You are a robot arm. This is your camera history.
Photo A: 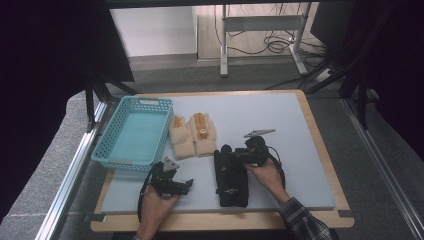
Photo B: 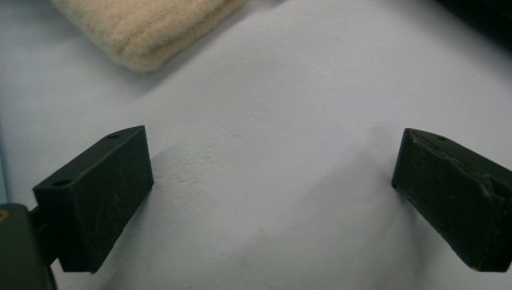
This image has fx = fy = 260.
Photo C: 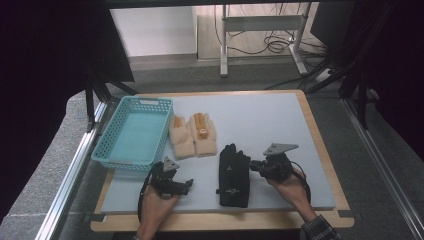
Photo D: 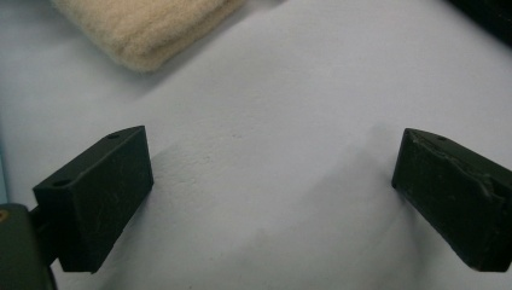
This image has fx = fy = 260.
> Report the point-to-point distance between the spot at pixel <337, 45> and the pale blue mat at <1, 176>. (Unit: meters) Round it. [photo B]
approx. 0.15 metres
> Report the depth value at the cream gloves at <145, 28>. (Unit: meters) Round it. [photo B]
approx. 0.10 metres
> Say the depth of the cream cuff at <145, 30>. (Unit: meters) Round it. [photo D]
approx. 0.10 metres
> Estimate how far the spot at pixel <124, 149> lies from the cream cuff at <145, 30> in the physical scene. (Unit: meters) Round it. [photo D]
approx. 0.05 metres
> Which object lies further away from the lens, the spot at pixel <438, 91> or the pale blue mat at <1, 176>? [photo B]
the spot at pixel <438, 91>
